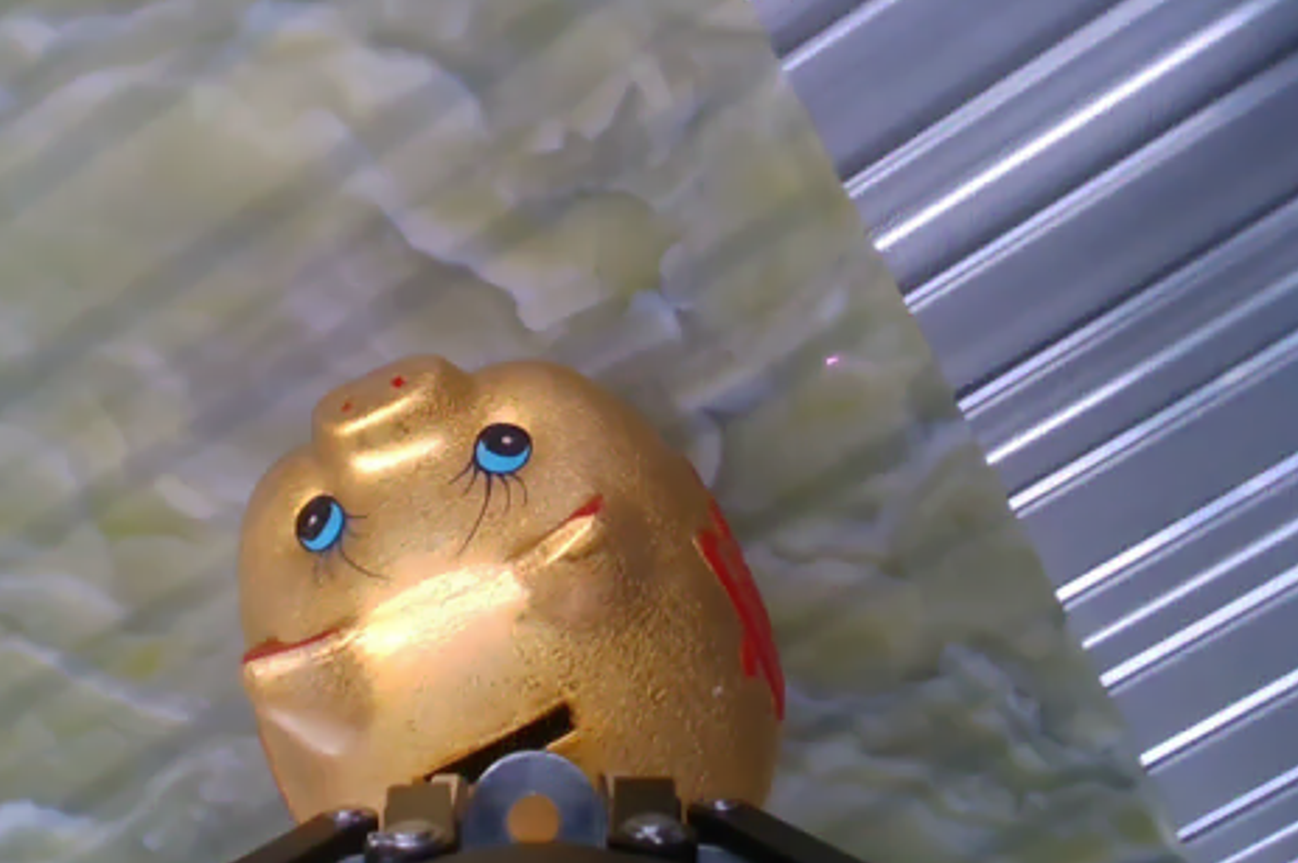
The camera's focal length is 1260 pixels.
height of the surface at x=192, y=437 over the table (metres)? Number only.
0.000
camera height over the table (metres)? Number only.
0.341
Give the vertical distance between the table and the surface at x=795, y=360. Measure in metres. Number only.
0.000
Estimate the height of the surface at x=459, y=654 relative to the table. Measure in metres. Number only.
0.112
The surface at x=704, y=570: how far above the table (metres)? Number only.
0.090
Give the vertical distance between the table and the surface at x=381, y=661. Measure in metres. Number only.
0.110
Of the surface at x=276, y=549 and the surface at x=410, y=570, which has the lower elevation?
surface at x=276, y=549
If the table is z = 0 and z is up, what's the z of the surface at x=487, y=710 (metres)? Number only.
0.117
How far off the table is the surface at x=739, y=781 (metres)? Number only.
0.105
